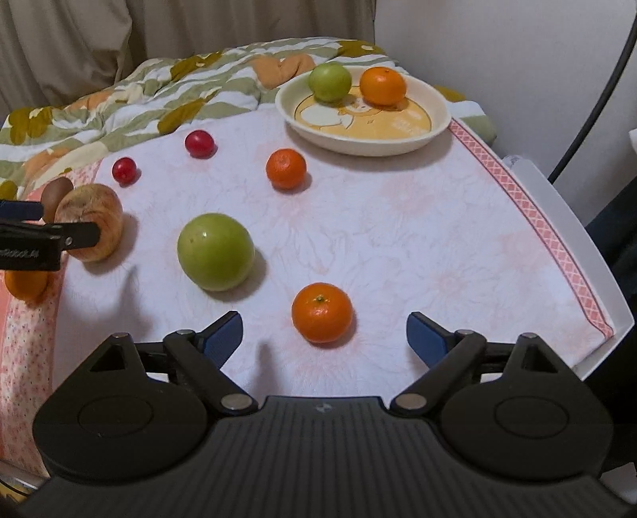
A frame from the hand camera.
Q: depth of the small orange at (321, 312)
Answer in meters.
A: 0.168 m.
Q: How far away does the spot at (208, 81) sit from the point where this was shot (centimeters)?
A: 81.8 cm.
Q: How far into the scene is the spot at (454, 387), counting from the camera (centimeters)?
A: 6.4 cm.
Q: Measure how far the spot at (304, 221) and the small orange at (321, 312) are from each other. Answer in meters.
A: 0.096 m.
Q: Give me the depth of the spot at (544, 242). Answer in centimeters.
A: 21.5 cm.
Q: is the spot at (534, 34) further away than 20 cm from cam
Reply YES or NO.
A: YES.
